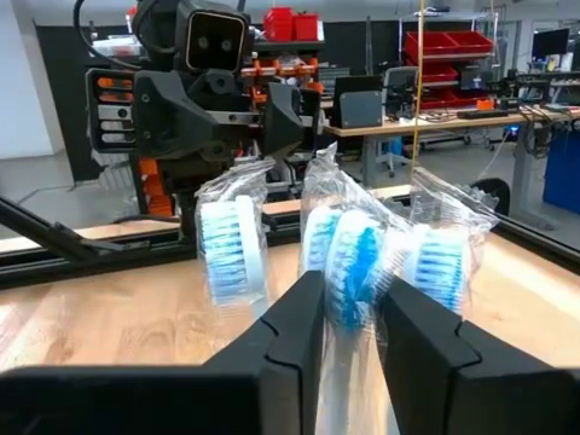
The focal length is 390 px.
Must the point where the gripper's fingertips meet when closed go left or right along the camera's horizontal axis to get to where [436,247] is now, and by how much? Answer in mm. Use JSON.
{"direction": "right", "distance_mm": 23}

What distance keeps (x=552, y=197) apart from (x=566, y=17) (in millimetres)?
3150

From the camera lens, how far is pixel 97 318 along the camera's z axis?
0.38 metres

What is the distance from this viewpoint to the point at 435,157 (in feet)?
13.78

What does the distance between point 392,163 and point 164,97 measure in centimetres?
349.2

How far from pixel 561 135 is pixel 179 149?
314.5 cm

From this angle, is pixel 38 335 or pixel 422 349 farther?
pixel 38 335

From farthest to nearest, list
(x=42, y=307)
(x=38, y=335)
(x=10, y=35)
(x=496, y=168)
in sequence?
(x=10, y=35) → (x=496, y=168) → (x=42, y=307) → (x=38, y=335)

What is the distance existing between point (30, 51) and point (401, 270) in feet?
18.79

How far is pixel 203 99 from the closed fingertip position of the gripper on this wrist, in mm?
237

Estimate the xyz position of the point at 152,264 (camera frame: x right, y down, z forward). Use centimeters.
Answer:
(-16.5, 5.6, 47.7)

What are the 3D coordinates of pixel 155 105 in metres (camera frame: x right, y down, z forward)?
(-0.087, -0.072, 0.256)

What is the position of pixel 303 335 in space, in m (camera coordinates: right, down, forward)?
(0.003, 0.020, 0.067)

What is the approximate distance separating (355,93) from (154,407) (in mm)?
2136

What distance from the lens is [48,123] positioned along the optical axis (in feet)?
16.02

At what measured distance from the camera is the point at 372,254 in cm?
9.7

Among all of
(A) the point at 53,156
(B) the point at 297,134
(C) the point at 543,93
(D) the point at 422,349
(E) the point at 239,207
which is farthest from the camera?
(A) the point at 53,156

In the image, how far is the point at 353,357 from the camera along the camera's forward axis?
0.10 metres

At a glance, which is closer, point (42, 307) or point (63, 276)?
point (42, 307)

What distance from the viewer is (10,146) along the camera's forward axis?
16.087 ft

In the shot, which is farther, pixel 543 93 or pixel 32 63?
pixel 32 63

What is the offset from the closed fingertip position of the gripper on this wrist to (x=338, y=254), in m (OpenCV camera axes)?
(-0.004, -0.009, -0.011)

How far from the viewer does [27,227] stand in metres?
0.44

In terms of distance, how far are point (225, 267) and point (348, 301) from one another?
1.33 inches

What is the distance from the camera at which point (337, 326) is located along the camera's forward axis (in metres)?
0.10

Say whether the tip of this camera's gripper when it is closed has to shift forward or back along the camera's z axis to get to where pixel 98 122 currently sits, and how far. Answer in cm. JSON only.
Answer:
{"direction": "forward", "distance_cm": 16.3}

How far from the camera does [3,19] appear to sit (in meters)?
4.44
